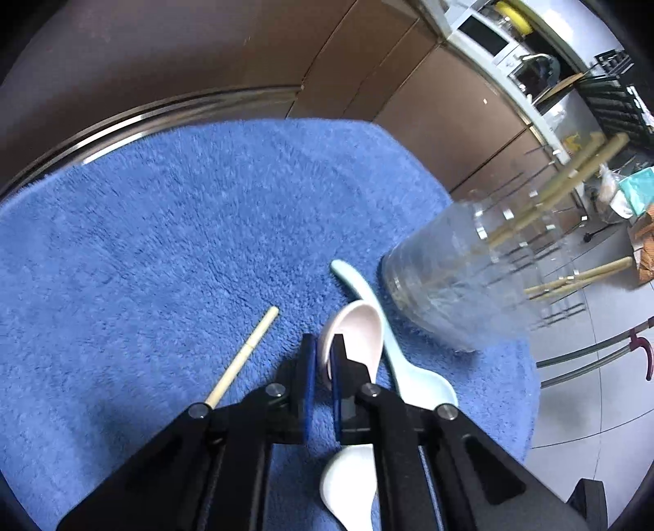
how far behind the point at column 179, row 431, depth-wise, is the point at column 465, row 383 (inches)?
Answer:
Approximately 6in
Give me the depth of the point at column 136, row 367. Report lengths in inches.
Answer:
Approximately 4in
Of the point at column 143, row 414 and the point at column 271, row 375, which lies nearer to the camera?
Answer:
The point at column 143, row 414
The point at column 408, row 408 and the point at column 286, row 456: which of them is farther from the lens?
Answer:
The point at column 286, row 456
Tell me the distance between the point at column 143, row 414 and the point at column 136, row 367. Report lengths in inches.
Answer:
Approximately 1in
